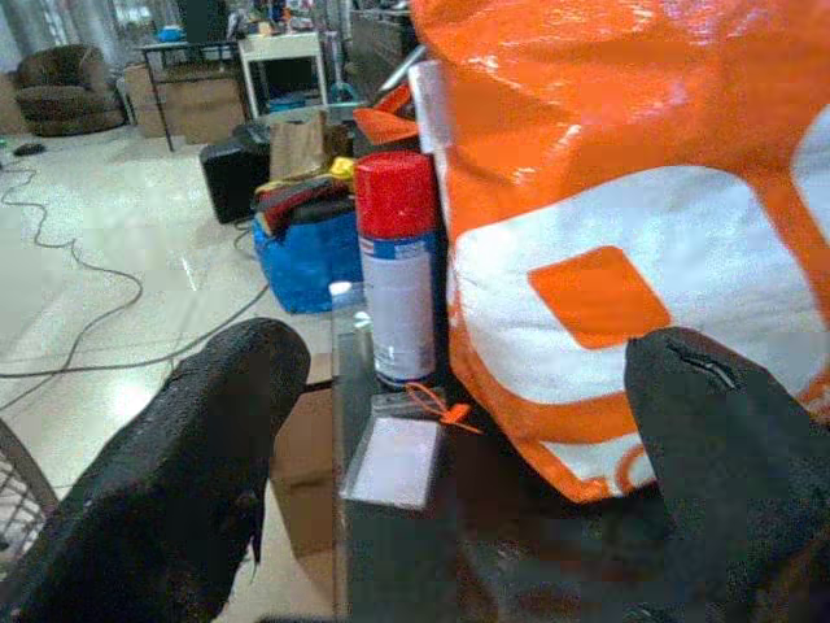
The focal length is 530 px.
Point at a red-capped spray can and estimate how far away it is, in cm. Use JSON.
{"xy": [396, 194], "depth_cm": 36.6}
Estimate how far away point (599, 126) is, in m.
0.239
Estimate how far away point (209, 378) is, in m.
0.073
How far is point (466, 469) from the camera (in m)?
0.376
